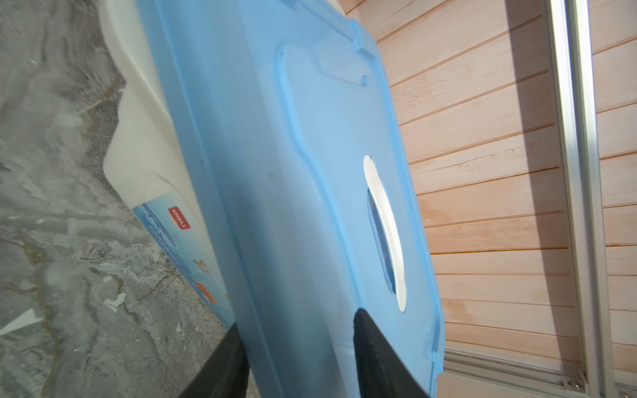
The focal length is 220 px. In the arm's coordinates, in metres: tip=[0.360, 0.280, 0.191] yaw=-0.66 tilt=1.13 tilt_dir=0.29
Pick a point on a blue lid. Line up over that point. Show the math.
Blue lid: pixel (293, 172)
Going straight down, the gripper lands at: (145, 302)
Offset right in the picture ≈ -0.017 m, after correcting for the viewing angle (in raw pixels, the point is right of the landing spot)
Offset up in the picture ≈ 0.056 m
Picture right, in the arm's axes = (cos(yaw), sin(yaw)) = (cos(-0.66), sin(-0.66)) = (0.790, -0.613)
Picture up, in the arm's axes = (-sin(yaw), cos(yaw)) = (0.613, 0.790)
Move = offset right × picture right + offset up × picture up = -0.017 × (0.790, -0.613) + 0.056 × (0.613, 0.790) = (0.021, 0.055) m
Target = tip + move = (0.360, 0.280) + (0.021, 0.055) = (0.381, 0.335) m
Distance to move = √(0.021² + 0.055²) = 0.059 m
Lined up to begin with (within 0.02 m)? 0.059 ≥ 0.02, so no
